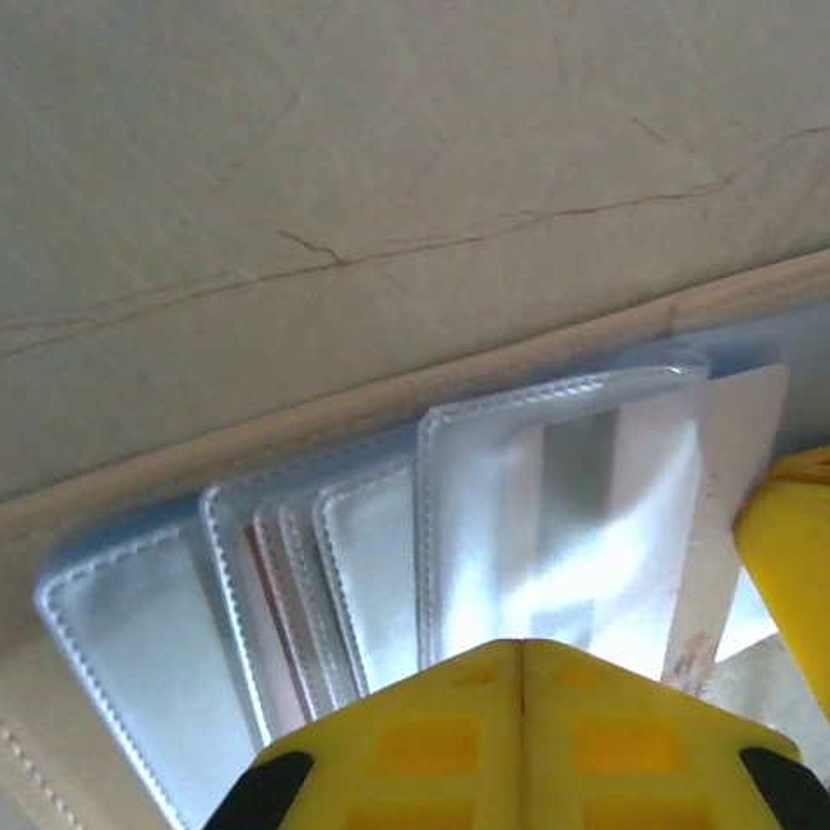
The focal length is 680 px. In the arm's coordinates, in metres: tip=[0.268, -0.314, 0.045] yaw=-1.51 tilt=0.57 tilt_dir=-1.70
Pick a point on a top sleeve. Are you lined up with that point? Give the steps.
Top sleeve: at (561, 520)
Spot straight below the gripper: (454, 588)
Offset right in the image ≈ 0.019 m
Offset up in the image ≈ 0.006 m
Image right, in the arm's axes = (cos(yaw), sin(yaw)) = (cos(-1.51), sin(-1.51)) = (0.061, -0.998)
Image up, in the arm's axes = (-sin(yaw), cos(yaw)) = (0.998, 0.061)
Move = offset right × image right + offset up × image up = 0.019 × (0.061, -0.998) + 0.006 × (0.998, 0.061) = (0.007, -0.019) m
Goal = tip + move = (0.268, -0.314) + (0.007, -0.019) = (0.275, -0.333) m
Distance to move = √(0.007² + (-0.019)²) = 0.02025 m
Lined up (within 0.02 m)? 0.02025 ≥ 0.02, so no
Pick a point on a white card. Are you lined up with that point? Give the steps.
White card: at (740, 454)
Spot straight below the gripper: (454, 588)
Offset right in the image ≈ 0.057 m
Offset up in the image ≈ 0.007 m
Image right, in the arm's axes = (cos(yaw), sin(yaw)) = (cos(-1.51), sin(-1.51)) = (0.061, -0.998)
Image up, in the arm's axes = (-sin(yaw), cos(yaw)) = (0.998, 0.061)
Move = offset right × image right + offset up × image up = 0.057 × (0.061, -0.998) + 0.007 × (0.998, 0.061) = (0.010, -0.056) m
Goal = tip + move = (0.268, -0.314) + (0.010, -0.056) = (0.278, -0.370) m
Distance to move = √(0.010² + (-0.056)²) = 0.057 m
Lined up (within 0.02 m)? 0.057 ≥ 0.02, so no
